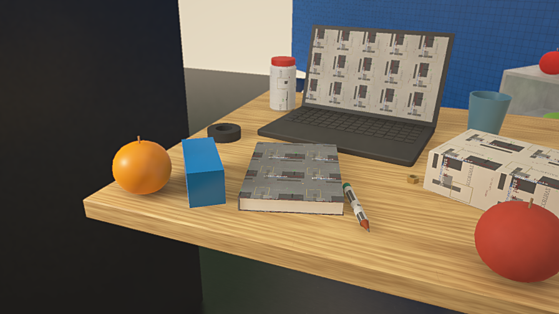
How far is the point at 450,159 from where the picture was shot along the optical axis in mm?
547

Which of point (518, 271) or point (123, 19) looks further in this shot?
point (123, 19)

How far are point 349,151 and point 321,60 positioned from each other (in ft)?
0.965

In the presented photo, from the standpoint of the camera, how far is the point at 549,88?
1.549m

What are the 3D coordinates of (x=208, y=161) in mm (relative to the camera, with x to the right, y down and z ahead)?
(-97, 6, 547)

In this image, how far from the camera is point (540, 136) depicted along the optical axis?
0.803 meters

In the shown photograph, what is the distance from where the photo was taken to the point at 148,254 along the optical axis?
47.04 inches

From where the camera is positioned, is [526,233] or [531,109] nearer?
[526,233]

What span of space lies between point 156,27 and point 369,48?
1.889 feet

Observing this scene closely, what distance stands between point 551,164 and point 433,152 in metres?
0.146

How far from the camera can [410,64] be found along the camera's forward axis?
81.8 centimetres

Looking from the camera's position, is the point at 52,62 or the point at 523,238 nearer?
the point at 523,238

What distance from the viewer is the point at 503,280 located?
1.339 ft

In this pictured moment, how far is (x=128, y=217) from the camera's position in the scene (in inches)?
20.96

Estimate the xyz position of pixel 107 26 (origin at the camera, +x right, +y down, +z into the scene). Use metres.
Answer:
(-0.390, -0.297, 0.918)

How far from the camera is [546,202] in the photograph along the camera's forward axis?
1.564ft

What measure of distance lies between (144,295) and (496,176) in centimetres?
104.8
